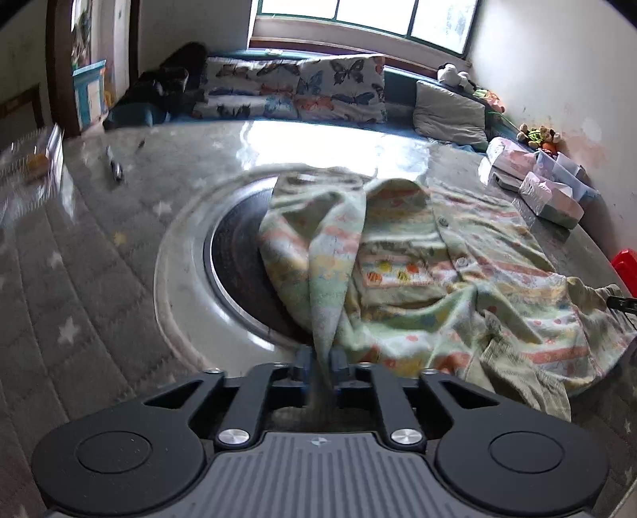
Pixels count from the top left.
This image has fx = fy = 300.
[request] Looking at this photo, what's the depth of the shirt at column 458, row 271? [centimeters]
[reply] 26
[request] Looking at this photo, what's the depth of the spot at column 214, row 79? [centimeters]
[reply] 136
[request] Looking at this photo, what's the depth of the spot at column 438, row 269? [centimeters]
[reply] 27
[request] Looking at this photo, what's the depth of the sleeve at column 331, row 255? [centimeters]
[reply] 22
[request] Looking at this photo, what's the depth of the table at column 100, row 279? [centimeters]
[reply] 20
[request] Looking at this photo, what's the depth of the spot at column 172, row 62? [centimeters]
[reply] 122
